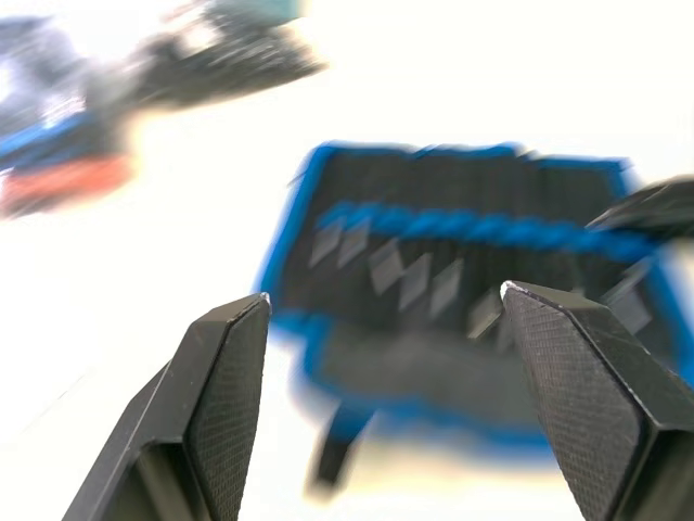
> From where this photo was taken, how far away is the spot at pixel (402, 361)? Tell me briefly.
Somewhere near 0.18 m.
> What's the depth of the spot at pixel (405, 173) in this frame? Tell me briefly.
0.28 m.
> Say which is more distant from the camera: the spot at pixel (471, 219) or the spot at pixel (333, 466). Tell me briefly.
The spot at pixel (471, 219) is more distant.
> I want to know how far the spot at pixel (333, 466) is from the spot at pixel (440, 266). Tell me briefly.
Just about 0.11 m.
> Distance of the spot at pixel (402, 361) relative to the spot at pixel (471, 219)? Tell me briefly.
roughly 0.10 m
